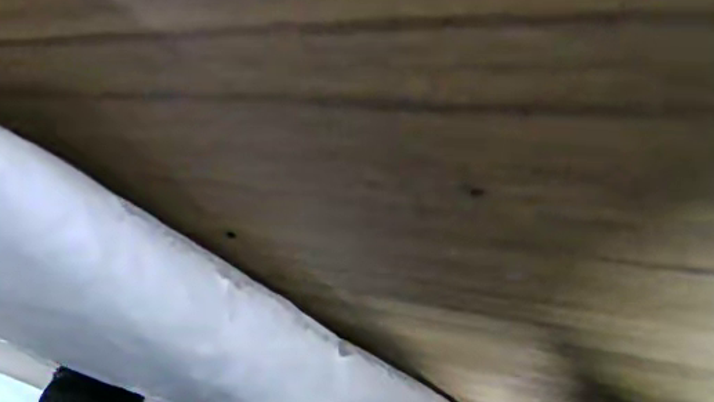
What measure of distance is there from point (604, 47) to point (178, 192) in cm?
6.3

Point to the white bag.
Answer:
[69,282]

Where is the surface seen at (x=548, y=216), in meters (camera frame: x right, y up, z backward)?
(0.018, -0.001, -0.082)

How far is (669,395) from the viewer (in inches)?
4.64

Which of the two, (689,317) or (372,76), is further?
(689,317)

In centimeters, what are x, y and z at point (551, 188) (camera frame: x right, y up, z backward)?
(1.7, 0.1, -7.8)

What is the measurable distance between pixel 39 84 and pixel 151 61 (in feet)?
0.071

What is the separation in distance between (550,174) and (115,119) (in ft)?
0.163

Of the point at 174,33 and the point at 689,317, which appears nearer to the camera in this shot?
the point at 174,33

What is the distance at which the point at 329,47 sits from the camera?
0.067 m

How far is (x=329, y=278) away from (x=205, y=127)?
0.041m

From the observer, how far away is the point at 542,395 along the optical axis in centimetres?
13.6

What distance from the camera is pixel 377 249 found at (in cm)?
10.4

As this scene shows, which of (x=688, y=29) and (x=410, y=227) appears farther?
(x=410, y=227)

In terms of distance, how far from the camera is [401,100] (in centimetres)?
7.1

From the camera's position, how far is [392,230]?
9.7 centimetres

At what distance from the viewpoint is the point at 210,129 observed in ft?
0.282

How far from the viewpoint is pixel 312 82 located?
0.072 metres
